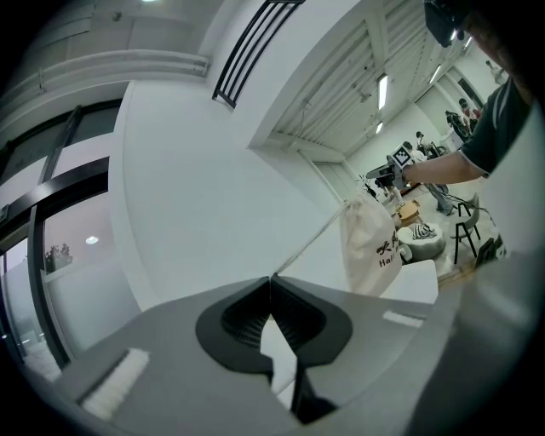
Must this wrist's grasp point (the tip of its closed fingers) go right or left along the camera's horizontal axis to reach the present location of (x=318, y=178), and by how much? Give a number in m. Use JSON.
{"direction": "right", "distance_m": 0.775}

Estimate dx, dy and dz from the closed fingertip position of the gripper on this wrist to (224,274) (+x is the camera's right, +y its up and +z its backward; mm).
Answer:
(-240, -243, -487)

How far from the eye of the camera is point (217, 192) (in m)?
0.81

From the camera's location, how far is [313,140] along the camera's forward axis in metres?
2.65

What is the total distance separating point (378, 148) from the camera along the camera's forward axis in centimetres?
429.5

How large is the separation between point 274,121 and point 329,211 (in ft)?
4.06

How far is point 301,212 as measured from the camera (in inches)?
47.54

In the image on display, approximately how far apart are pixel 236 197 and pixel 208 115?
1265 mm

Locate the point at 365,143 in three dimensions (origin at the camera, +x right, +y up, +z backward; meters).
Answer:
(4.371, 3.336, -4.626)

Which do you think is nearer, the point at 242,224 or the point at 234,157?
the point at 242,224

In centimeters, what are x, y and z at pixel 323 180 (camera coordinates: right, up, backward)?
(88.8, 59.2, -202.9)

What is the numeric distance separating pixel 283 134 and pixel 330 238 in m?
1.64

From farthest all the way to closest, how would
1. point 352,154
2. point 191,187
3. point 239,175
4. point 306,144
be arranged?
point 352,154 > point 306,144 > point 239,175 > point 191,187

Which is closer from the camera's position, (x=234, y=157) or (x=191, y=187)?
(x=191, y=187)

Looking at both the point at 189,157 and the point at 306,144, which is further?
the point at 306,144

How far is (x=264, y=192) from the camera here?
1060mm

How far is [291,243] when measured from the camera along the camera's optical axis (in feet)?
3.09

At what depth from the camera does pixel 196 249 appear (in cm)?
57.9

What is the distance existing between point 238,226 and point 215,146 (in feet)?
2.60

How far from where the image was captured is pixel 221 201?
2.599 feet

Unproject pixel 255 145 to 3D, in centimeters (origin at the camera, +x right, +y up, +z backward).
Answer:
(-15.8, 78.4, -130.8)

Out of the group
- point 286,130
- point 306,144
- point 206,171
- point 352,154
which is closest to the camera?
point 206,171

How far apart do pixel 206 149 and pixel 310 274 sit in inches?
51.21

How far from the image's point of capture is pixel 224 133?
119.8 cm

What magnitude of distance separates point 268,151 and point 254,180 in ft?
2.25

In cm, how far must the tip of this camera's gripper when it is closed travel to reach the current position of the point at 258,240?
70.4

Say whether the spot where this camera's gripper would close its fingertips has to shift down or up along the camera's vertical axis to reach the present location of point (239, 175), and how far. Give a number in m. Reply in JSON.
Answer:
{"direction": "up", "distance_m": 0.378}
